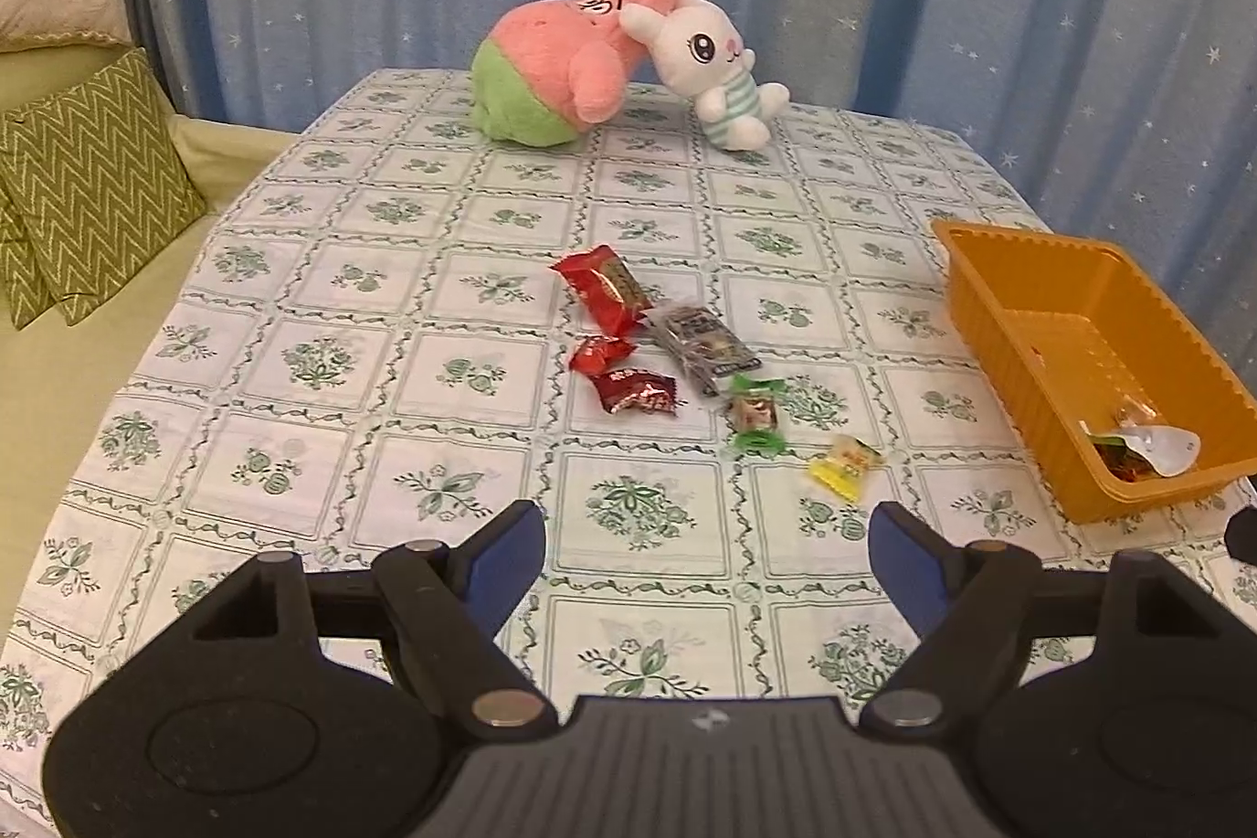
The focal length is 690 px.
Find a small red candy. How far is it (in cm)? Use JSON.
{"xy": [623, 389], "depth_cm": 37.4}
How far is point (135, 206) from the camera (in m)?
0.83
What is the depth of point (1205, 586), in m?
0.33
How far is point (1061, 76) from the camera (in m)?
0.85
